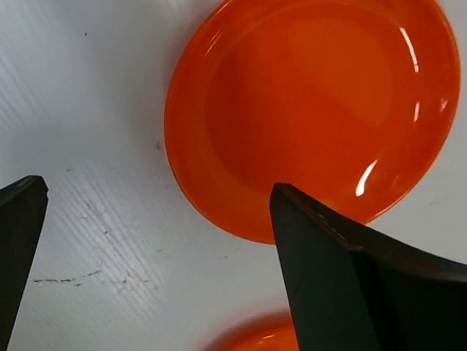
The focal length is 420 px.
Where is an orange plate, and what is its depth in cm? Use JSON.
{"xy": [317, 82], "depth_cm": 21.1}
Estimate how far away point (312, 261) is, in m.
0.104
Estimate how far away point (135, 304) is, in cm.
26.5
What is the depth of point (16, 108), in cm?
20.5
